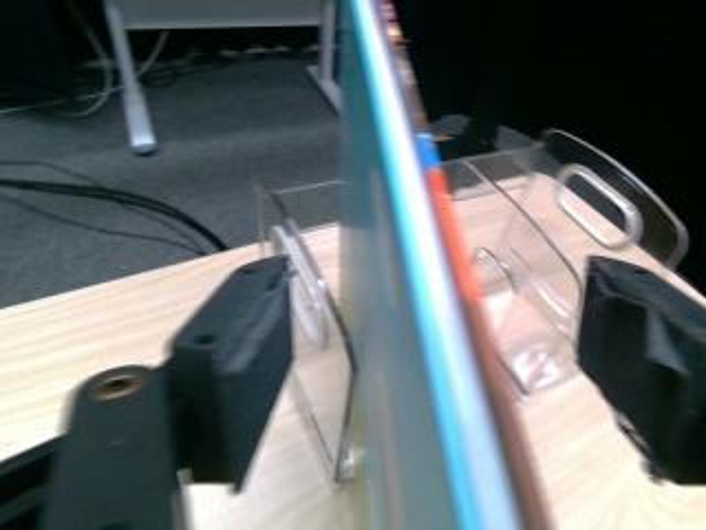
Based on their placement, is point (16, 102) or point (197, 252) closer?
point (197, 252)

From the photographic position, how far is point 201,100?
199.9 cm

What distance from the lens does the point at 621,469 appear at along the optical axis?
0.33m

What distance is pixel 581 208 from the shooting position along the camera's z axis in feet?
1.22

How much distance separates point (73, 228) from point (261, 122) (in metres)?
0.81

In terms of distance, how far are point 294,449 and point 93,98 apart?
197.2cm

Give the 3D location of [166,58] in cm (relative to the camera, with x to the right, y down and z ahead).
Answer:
(-81.4, -90.7, 217.8)

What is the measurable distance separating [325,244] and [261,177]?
4.545ft

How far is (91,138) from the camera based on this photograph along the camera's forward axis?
1733 mm

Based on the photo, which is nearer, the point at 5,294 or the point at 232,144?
the point at 5,294

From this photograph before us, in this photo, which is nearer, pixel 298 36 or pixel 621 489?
pixel 621 489

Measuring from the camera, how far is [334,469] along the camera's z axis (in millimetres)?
310

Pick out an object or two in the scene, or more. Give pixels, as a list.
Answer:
- book [398, 332]
- clear box [548, 266]

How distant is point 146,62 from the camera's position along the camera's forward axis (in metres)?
2.04

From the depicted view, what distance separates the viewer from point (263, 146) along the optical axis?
1.80 m

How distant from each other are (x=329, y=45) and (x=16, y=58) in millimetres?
1154

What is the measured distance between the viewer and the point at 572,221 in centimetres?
38.3

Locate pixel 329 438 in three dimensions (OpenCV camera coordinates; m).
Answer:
(-0.015, 0.114, 0.318)
